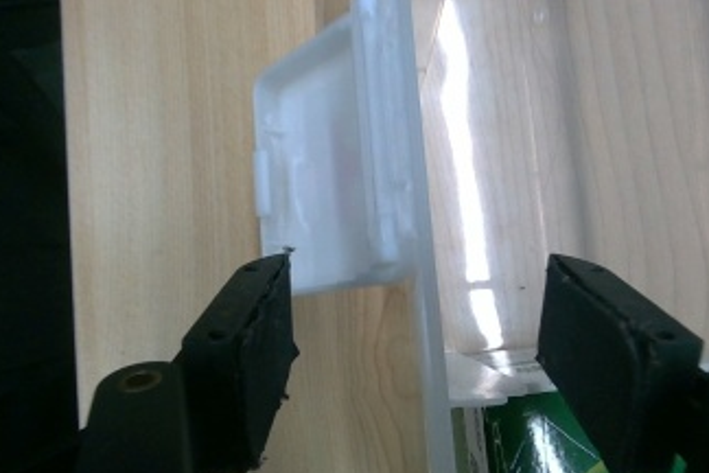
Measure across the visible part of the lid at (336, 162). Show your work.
Actual size ≈ 7.0 cm
Edge pixels: (330, 26), (343, 284)
Apparent size = √((343 - 330)² + (284 - 26)²) = 258 px
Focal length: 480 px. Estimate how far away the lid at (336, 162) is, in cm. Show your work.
Depth = focal length × actual size / apparent size = 480 × 7.0 / 258 = 13.0 cm
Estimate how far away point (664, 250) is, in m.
0.198
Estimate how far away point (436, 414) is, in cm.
9.8
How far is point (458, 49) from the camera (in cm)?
20.4
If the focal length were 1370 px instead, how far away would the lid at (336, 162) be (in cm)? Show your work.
Depth = focal length × actual size / apparent size = 1370 × 7.0 / 258 = 37.2 cm
